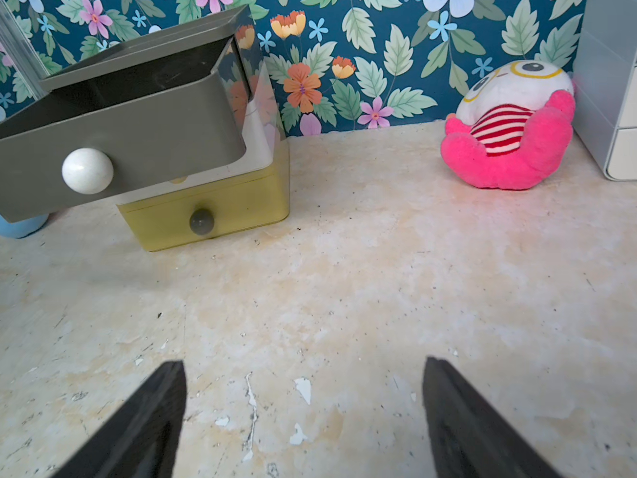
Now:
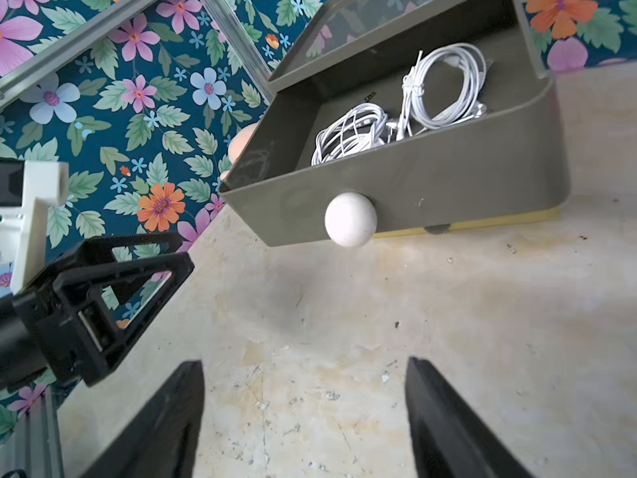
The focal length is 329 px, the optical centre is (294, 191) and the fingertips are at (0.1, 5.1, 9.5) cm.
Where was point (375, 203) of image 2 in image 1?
[112, 159]
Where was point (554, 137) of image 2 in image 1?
[224, 106]
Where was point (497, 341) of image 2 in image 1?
[235, 305]
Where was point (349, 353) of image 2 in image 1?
[107, 352]
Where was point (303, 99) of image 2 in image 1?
[80, 106]
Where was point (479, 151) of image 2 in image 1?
[181, 112]
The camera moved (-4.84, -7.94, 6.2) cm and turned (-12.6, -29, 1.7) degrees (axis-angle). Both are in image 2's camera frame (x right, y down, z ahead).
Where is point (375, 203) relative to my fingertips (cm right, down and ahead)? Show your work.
Same point in image 1: (112, 159)
Lens distortion: small
Corrected for the turn = (112, 159) rotated by (12.6, 29, -1.7) degrees = (290, 94)
Shift in y = 94 - 203 = -109 px
Pixels from centre = 94 - 191 = -97 px
Depth = (focal length · move down - pixels from centre · move ahead) / shift = (329 · (-7.94) - (-97) · 6.2) / (-109) = (-2612.26 - (-601.4)) / (-109) = -2010.86 / (-109) = 18.4 cm
Right of the camera = (x - centre x) · depth / focal length = (375 - 294) · 18.4 / 329 = 4.5 cm
Down from the camera = (y - centre y) · depth / focal length = (203 - 191) · 18.4 / 329 = 0.7 cm
From the fingertips = (right, down, depth) - fingertips = (4.5, 0.7, 18.4) - (0.1, 5.1, 9.5) = (4.4, -4.4, 8.9) cm
Between the fingers? no
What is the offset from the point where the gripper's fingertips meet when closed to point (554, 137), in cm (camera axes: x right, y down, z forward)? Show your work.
Same point in image 1: (224, 106)
Lens distortion: small
Corrected for the turn = (224, 106) rotated by (12.6, 29, -1.7) degrees = (392, 18)
Shift in x = 392 - 554 = -162 px
Pixels from centre = 392 - 294 = 98 px
Depth = (focal length · move right - pixels from centre · move ahead) / shift = (329 · (-4.84) - 98 · 6.2) / (-162) = (-1592.36 - 607.6) / (-162) = -2199.96 / (-162) = 13.6 cm
Right of the camera = (x - centre x) · depth / focal length = (554 - 294) · 13.6 / 329 = 10.7 cm
Down from the camera = (y - centre y) · depth / focal length = (137 - 191) · 13.6 / 329 = -2.2 cm
From the fingertips = (right, down, depth) - fingertips = (10.7, -2.2, 13.6) - (0.1, 5.1, 9.5) = (10.6, -7.3, 4.1) cm
Between the fingers? no
